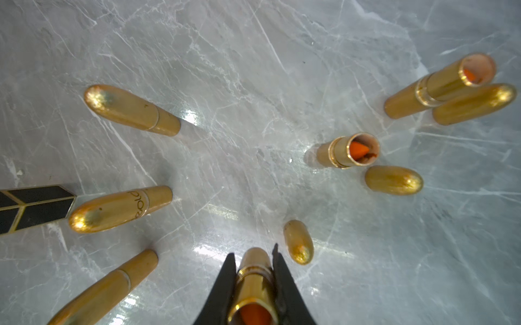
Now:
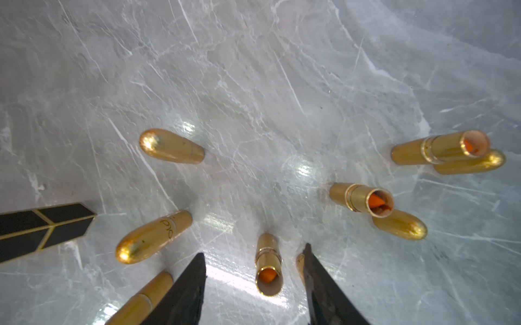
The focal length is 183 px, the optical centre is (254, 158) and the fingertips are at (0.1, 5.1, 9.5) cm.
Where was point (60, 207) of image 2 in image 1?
[35, 188]
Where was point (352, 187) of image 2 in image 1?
[335, 141]
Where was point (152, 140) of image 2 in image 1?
[97, 95]
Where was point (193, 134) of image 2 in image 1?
[166, 104]
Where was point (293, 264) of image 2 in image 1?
[280, 233]
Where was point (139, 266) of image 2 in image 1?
[123, 245]
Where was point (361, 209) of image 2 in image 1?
[345, 163]
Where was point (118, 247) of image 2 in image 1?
[71, 215]
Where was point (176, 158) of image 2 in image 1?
[139, 123]
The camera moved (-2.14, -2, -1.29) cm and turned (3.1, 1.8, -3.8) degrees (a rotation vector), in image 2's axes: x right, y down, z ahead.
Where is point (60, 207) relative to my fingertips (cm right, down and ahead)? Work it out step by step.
In image 1: (35, 188)
Lens distortion: small
With the camera's turn undone = (35, 188) rotated by (-3.1, -1.8, 3.8) degrees = (17, 184)
Shift in x = 17 - 60 = -43 px
Pixels from centre = 17 - 254 = -237 px
Depth = (focal length · move right - pixels from centre · move ahead) / shift = (183 · (-2.14) - (-237) · (-1.29)) / (-43) = (-391.62 - 305.73) / (-43) = -697.35 / (-43) = 16.2 cm
Right of the camera ≈ -17.2 cm
Down from the camera ≈ 4.0 cm
Offset = (right, down, depth) - fingertips = (-17.2, 4.0, 16.2) - (0.1, 5.1, 9.5) = (-17.3, -1.1, 6.7) cm
Is that point where the fingertips would close? no
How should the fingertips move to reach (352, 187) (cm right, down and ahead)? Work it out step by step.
In image 1: (335, 141)
Lens distortion: small, but non-square pixels can throw off triangulation
Depth ≈ 13.0 cm
Right of the camera ≈ 7.0 cm
Down from the camera ≈ 1.9 cm
Offset = (right, down, depth) - fingertips = (7.0, 1.9, 13.0) - (0.1, 5.1, 9.5) = (6.9, -3.2, 3.5) cm
Is that point where the fingertips would close? no
